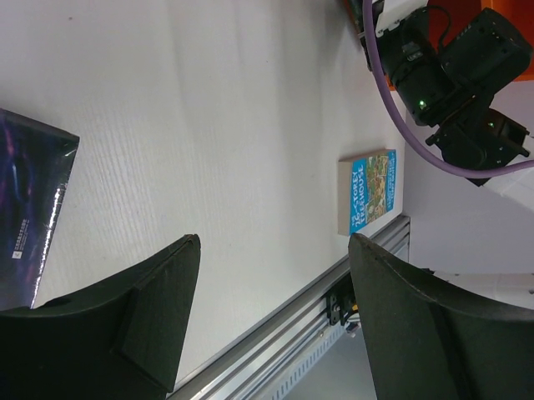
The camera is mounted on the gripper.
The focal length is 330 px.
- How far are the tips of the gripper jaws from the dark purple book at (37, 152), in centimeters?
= 16.4
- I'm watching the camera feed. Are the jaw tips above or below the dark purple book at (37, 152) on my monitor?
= below
